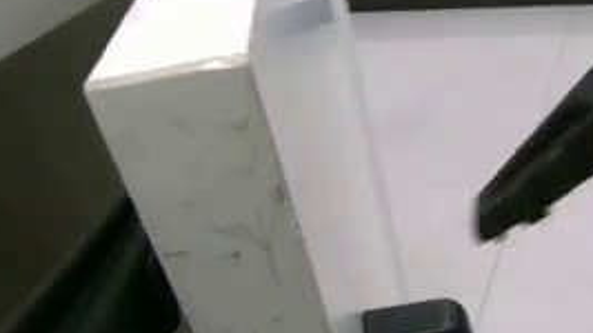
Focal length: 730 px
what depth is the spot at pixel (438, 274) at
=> 111.2 cm
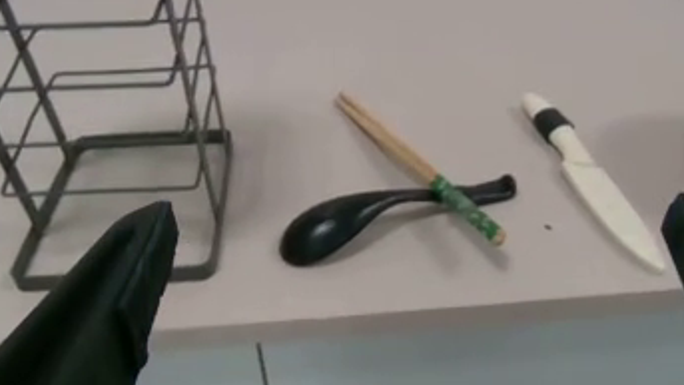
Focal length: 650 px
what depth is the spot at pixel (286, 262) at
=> 40.1 cm
